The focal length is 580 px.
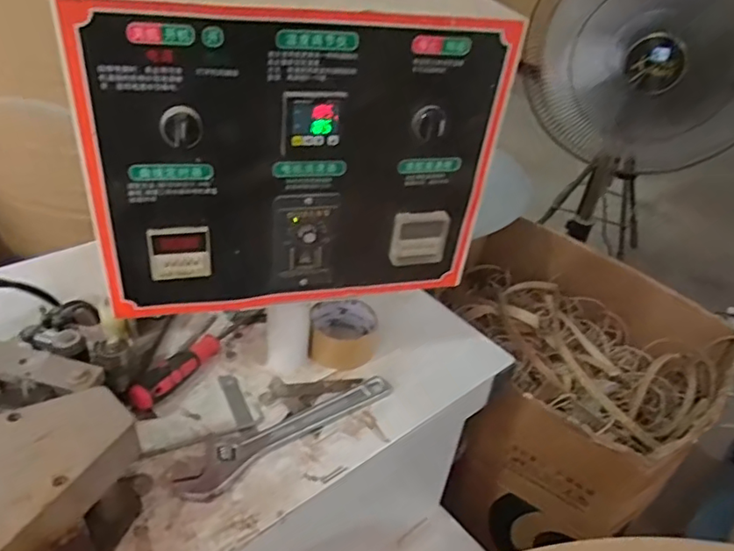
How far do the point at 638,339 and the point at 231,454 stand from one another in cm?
79.6

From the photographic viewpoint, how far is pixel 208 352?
0.655m

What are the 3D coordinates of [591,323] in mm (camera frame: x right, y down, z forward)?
(401, 85, 1030)

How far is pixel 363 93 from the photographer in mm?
453

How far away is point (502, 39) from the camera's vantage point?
46.1cm

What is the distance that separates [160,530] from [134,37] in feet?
1.312

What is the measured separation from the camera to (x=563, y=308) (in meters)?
1.087

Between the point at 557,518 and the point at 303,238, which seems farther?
the point at 557,518

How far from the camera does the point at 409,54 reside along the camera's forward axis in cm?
44.6

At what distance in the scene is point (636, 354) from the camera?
100.4 centimetres

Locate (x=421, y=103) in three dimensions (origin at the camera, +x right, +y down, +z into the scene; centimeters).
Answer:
(4.5, -14.1, 47.3)

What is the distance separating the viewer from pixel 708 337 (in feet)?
3.089

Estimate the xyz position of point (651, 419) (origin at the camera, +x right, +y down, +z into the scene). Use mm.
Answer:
(442, 225, 897)

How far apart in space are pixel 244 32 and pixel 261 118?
0.211 feet

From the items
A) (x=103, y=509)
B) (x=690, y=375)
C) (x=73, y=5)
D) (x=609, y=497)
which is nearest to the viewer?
(x=73, y=5)

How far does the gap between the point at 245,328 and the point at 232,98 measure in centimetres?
34.8

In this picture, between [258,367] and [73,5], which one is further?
[258,367]

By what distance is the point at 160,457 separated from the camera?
566mm

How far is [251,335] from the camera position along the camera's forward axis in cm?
70.0

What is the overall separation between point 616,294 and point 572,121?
370 mm

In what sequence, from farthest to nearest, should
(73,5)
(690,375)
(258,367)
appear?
(690,375)
(258,367)
(73,5)

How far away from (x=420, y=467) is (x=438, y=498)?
4.9 centimetres
